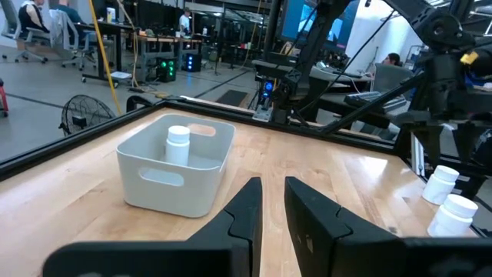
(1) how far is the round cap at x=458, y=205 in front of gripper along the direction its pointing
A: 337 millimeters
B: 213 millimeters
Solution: B
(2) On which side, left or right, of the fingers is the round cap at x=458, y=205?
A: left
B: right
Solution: B
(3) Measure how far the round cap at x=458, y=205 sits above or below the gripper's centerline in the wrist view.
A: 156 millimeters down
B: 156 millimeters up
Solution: A
